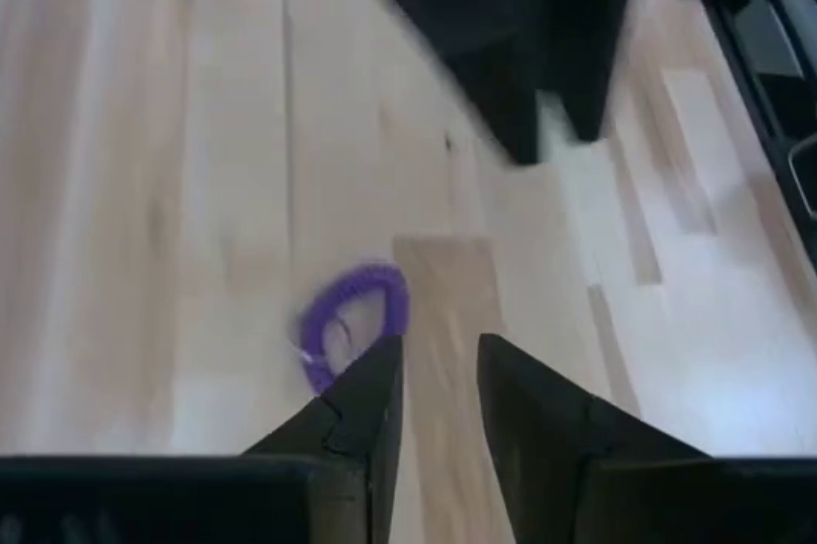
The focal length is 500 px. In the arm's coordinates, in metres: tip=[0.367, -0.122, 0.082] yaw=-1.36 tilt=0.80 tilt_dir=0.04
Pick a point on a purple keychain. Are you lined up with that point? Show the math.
Purple keychain: at (372, 277)
Where the gripper would land if lowered straight down: (386, 421)
Offset right in the image ~ -0.007 m
Offset up in the image ~ 0.057 m
Image right, in the arm's axes = (cos(yaw), sin(yaw)) = (cos(-1.36), sin(-1.36)) = (0.209, -0.978)
Image up, in the arm's axes = (-sin(yaw), cos(yaw)) = (0.978, 0.209)
Move = offset right * image right + offset up * image up = -0.007 * (0.209, -0.978) + 0.057 * (0.978, 0.209) = (0.054, 0.019) m
Goal = tip + move = (0.367, -0.122) + (0.054, 0.019) = (0.421, -0.103) m
Distance to move = sqrt(0.054**2 + 0.019**2) = 0.057 m
Lined up (within 0.02 m)? 0.057 >= 0.02, so no
